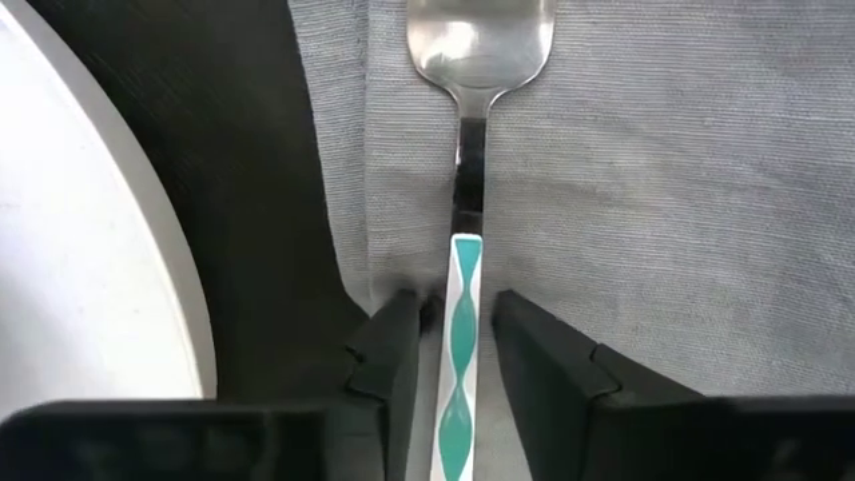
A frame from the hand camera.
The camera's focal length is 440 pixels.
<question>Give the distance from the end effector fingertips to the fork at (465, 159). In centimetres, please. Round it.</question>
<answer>4</answer>
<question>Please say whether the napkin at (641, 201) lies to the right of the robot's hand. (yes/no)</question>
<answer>yes</answer>
